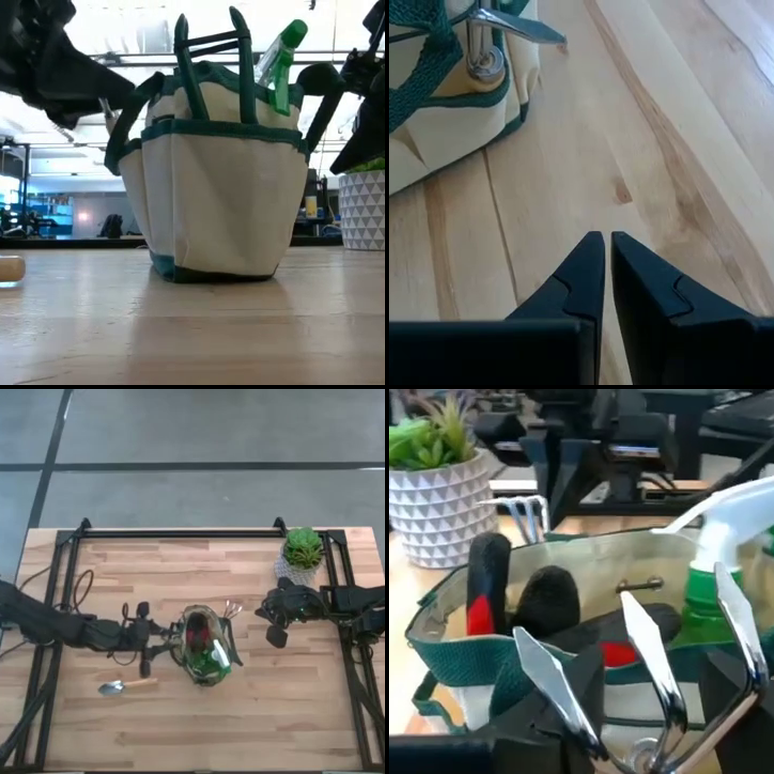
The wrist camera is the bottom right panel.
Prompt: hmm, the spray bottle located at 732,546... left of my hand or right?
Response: Right.

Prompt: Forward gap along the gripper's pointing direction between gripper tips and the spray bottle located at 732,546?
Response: Roughly 0.095 meters.

